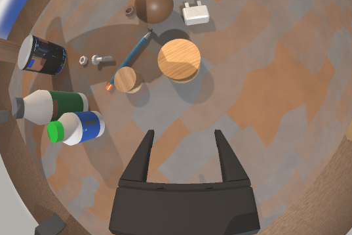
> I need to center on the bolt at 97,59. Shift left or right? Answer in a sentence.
The bolt at 97,59 lies to the gripper's left.
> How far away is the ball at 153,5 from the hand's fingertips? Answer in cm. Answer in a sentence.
The distance separating the ball at 153,5 from the fingertips is 18.1 centimetres.
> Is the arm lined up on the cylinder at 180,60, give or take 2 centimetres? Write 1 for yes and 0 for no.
0
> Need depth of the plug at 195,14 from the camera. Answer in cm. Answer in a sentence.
The plug at 195,14 sits 20.1 centimetres from the camera.
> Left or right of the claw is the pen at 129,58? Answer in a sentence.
To grasp the pen at 129,58, the jaws have to slide left.
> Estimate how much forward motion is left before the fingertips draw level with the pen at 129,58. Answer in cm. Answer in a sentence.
Only counting the approach direction, the pen at 129,58 is forward of the fingertip plane by 13.5 centimetres.
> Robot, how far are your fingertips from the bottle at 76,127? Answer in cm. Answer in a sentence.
The bottle at 76,127 is located 16.0 centimetres from the end effector's fingertips.
